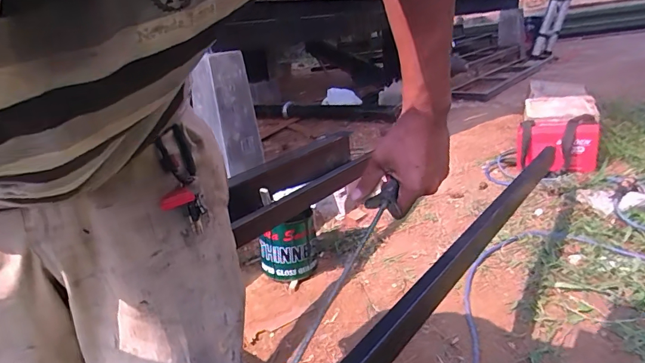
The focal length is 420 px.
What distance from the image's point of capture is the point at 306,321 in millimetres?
1167

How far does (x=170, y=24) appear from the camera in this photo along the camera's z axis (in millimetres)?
222

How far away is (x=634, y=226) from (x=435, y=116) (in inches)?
43.88

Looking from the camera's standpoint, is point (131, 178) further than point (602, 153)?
No

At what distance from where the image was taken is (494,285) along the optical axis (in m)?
1.163

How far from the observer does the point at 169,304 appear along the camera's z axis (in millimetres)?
480

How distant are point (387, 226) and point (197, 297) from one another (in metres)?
1.059

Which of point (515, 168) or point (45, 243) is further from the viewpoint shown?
point (515, 168)

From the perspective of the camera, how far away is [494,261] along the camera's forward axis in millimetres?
1234

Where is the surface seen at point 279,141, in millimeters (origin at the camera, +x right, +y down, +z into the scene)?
(-262, -240, 2550)

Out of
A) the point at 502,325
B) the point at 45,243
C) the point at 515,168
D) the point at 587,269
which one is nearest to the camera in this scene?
the point at 45,243

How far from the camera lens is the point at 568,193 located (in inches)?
58.45

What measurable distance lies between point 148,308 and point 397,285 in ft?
2.858

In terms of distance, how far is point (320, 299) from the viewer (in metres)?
1.225

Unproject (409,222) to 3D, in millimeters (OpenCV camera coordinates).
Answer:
(302, 144, 1481)

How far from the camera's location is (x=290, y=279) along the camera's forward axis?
4.234 ft

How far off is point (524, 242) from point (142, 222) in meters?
1.175

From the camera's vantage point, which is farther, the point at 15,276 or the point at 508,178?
the point at 508,178

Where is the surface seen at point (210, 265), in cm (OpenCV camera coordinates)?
(-13.6, 10.3, 50.7)

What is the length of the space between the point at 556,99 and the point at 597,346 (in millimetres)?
1132

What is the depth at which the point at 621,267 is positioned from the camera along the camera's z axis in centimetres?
113.3

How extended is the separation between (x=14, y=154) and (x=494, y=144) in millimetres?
2035

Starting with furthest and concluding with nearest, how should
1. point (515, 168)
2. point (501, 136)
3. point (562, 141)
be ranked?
point (501, 136)
point (515, 168)
point (562, 141)
